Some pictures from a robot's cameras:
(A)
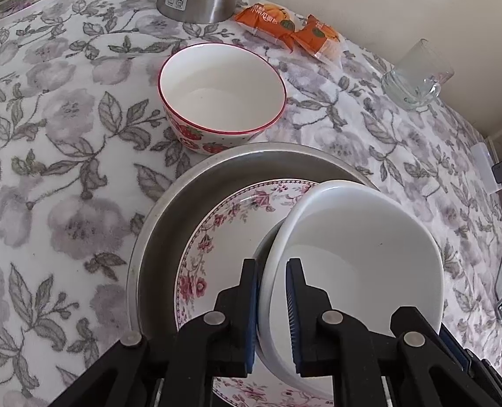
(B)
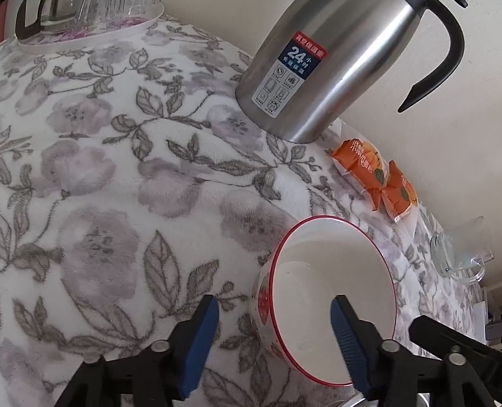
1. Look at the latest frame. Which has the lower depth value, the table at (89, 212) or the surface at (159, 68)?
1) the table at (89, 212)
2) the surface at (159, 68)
1
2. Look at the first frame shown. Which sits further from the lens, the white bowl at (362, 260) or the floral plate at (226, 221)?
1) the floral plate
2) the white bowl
1
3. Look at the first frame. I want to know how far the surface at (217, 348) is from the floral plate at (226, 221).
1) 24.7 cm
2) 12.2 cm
2
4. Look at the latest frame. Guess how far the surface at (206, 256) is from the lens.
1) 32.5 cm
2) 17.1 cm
2
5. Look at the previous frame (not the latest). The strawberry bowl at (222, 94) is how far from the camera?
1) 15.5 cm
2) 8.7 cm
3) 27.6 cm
3
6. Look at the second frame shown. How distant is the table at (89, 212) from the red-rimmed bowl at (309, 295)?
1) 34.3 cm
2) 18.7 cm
2
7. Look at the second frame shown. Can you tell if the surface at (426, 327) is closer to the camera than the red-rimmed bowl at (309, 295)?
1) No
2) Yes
2
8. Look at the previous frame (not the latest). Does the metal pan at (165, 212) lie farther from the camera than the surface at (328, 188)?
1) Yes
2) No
1
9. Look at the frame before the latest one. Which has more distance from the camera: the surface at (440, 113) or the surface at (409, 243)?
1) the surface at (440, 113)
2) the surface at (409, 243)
1
